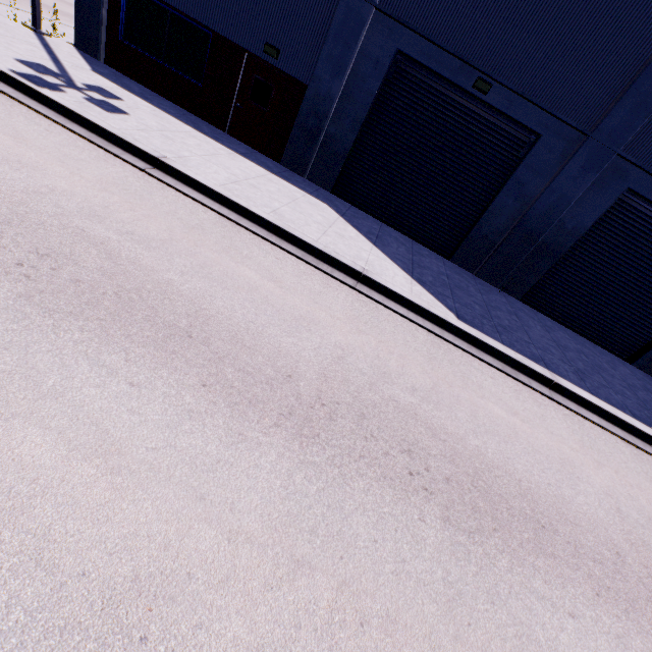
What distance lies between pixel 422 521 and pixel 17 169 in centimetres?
730

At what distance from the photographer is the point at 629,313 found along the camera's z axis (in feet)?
38.7

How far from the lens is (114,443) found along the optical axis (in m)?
2.67

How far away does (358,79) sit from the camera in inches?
393

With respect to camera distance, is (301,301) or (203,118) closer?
(301,301)

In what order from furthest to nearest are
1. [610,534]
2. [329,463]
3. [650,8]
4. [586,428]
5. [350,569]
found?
[650,8] > [586,428] > [610,534] > [329,463] > [350,569]

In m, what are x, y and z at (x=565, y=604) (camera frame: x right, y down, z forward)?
(2.51, 2.92, 3.41)

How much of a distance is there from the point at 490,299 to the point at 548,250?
2.99 metres

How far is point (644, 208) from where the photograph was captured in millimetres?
10242

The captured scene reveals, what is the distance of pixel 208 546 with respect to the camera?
2424mm

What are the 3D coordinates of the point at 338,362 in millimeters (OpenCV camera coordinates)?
(188, 535, 4824)

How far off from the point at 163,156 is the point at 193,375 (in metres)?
5.95

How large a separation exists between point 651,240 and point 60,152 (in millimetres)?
16057

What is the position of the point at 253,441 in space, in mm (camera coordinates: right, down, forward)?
(-723, 1147, 3234)

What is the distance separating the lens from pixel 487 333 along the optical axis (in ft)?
25.6

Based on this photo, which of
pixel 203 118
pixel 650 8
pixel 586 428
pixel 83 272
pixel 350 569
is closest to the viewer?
pixel 350 569

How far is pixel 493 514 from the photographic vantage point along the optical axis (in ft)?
12.8

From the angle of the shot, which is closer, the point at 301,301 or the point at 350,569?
the point at 350,569

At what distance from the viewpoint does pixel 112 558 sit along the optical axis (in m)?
2.14

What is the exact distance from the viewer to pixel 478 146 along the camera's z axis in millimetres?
10398

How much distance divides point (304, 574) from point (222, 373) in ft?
6.81

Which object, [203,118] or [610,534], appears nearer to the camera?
[610,534]

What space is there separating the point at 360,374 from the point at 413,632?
9.27ft
